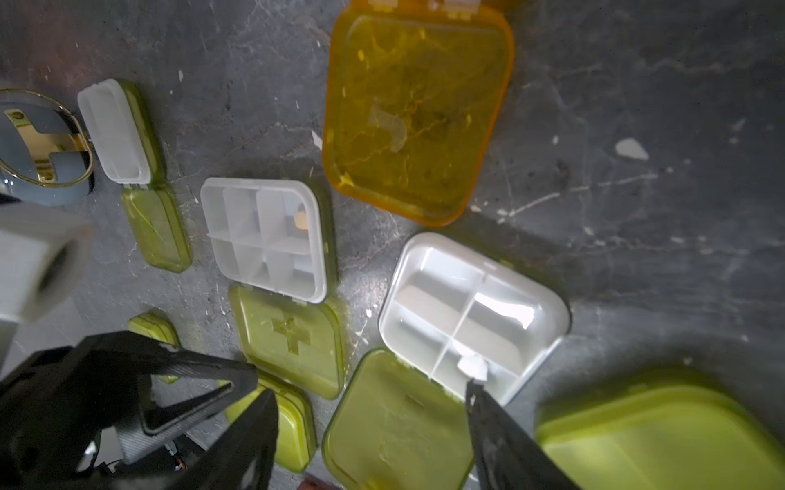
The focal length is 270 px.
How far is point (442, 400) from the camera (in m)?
0.154
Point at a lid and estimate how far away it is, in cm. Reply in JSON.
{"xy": [421, 65], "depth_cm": 10.9}
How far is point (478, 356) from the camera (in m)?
0.127
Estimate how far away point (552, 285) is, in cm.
11.6
